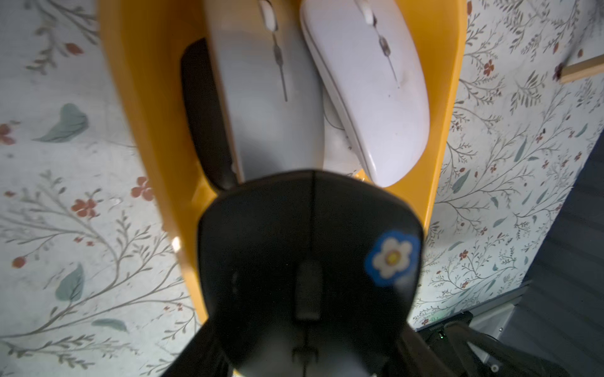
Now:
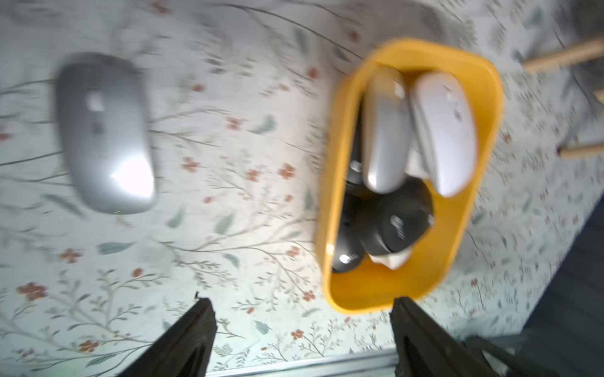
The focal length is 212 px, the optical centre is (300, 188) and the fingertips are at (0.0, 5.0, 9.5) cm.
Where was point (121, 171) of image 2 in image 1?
out of view
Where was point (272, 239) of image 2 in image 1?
[165, 283]
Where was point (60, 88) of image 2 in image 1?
out of view
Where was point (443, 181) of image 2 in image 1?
[377, 166]
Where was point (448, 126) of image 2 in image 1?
[369, 71]
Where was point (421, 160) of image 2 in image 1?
[344, 138]
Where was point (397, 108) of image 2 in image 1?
[273, 52]
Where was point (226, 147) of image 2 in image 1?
[7, 175]
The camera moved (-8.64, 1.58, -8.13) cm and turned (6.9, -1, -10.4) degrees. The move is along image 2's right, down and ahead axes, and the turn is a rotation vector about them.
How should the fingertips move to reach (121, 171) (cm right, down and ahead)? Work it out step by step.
Match in image 1: out of view, so can't triangulate
Depth by eye: about 16.6 cm
Right of the camera = (x - centre x) * depth / focal length = (121 - 300) * 16.6 / 212 = -14.0 cm
Down from the camera = (y - centre y) * depth / focal length = (171 - 188) * 16.6 / 212 = -1.3 cm
Offset = (right, down, depth) - fingertips = (-14.0, -1.3, 16.6) - (0.0, 5.0, 9.5) = (-14.0, -6.3, 7.1) cm
Between the fingers? no
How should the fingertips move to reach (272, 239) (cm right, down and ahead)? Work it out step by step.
Match in image 1: (165, 283)
Lens distortion: small
Without the rotation = (165, 283) rotated by (-6.9, 1, 10.4) degrees = (145, 286)
Shift in x = 145 - 272 = -127 px
Pixels from centre = 145 - 300 = -155 px
Depth = (focal length * move right - pixels from centre * move ahead) / shift = (212 * (-8.64) - (-155) * (-8.13)) / (-127) = (-1831.68 - 1260.15) / (-127) = -3091.83 / (-127) = 24.3 cm
Right of the camera: about -3.3 cm
Down from the camera: about 5.5 cm
Offset = (right, down, depth) - fingertips = (-3.3, 5.5, 24.3) - (0.0, 5.0, 9.5) = (-3.3, 0.5, 14.8) cm
Between the fingers? no
